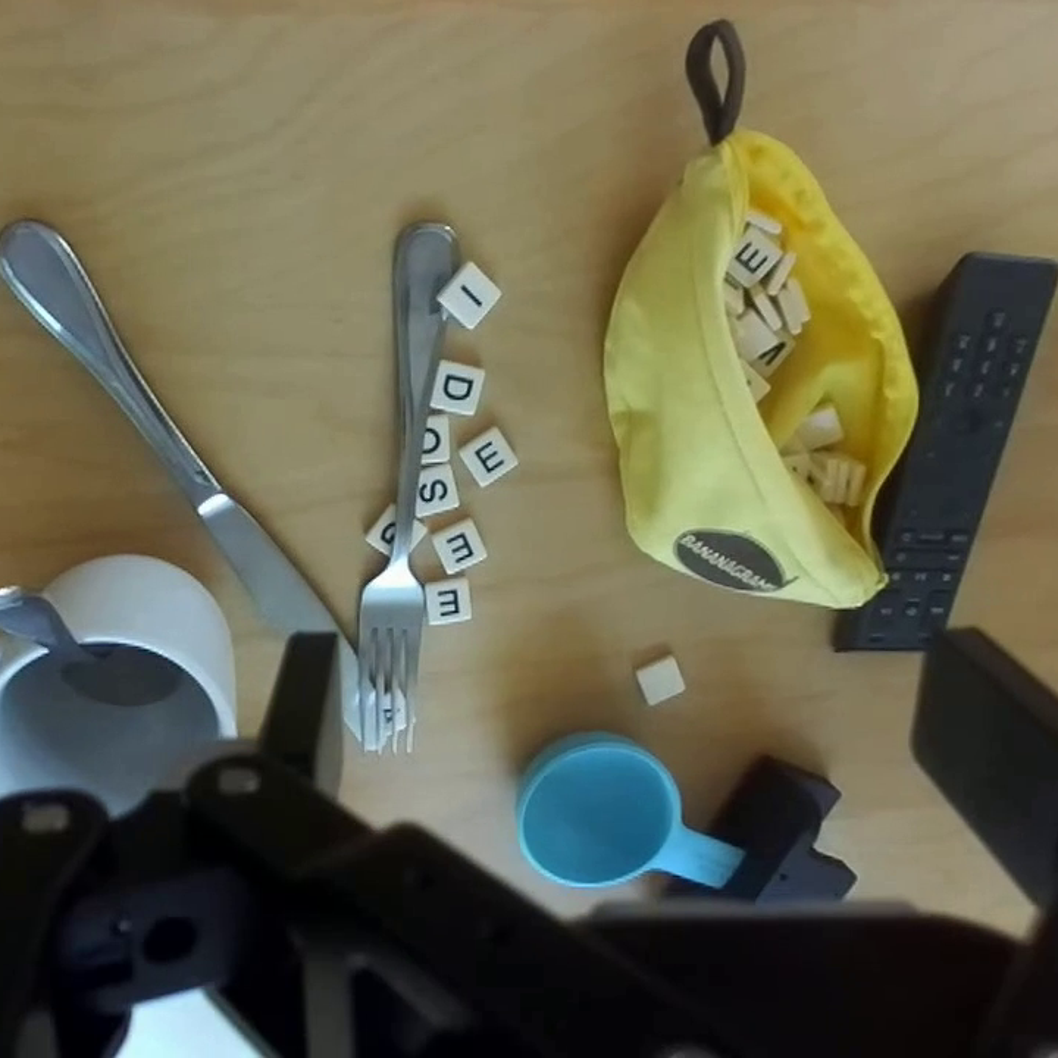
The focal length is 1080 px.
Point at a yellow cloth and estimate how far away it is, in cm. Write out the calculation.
Position in the image: (729, 519)
Endpoints: (722, 586), (800, 162)
Span in pixels = √((800 − 722)² + (586 − 162)²) = 431 px
Real span ≈ 16.3 cm
Depth = focal length × real span / span in pixels = 1080 × 16.3 / 431 = 40.8 cm
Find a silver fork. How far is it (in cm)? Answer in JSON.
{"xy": [429, 244], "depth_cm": 40.0}
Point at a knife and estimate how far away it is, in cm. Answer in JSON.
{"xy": [37, 262], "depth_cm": 37.9}
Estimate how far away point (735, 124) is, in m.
0.375
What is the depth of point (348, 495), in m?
0.432
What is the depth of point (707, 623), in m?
0.478
